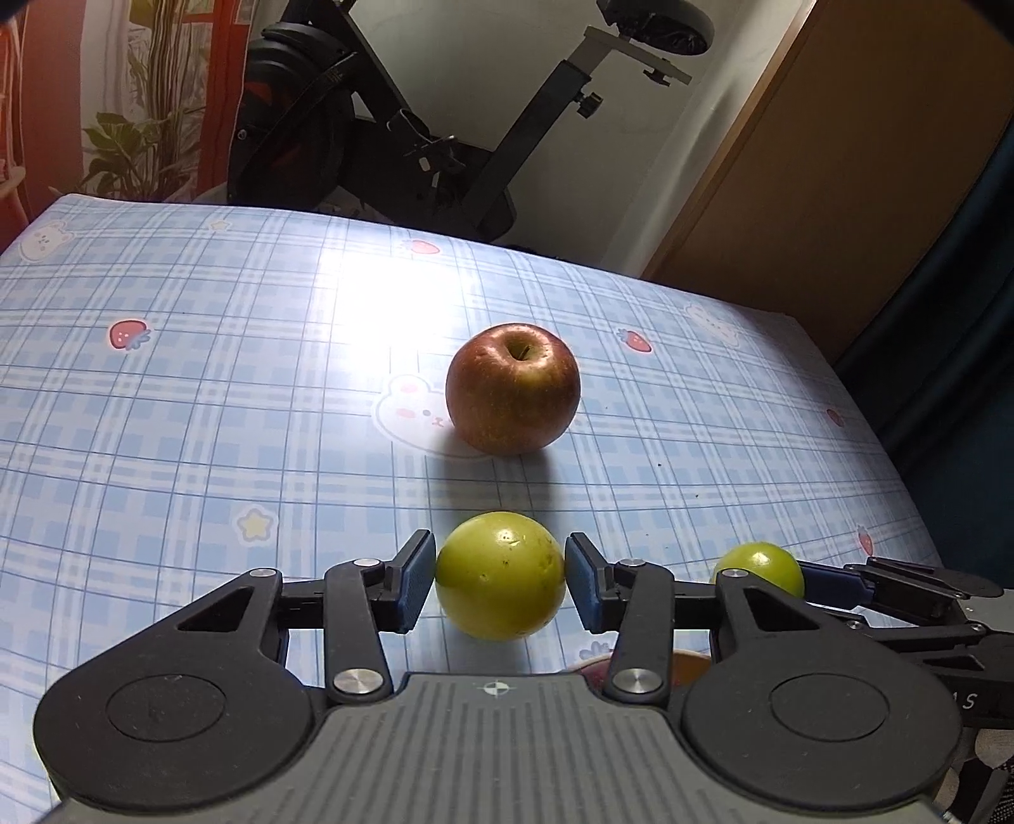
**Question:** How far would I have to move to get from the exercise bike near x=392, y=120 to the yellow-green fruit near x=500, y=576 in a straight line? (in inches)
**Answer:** Approximately 29.1 inches.

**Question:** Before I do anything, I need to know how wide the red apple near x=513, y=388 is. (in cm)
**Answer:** It's about 6.2 centimeters across.

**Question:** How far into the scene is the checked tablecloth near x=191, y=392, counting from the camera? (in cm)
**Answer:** Roughly 20.2 centimeters.

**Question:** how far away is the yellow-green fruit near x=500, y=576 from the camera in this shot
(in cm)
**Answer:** The depth is 14.1 centimeters.

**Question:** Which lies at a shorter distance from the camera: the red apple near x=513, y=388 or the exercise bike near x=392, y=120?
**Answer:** Should be the red apple.

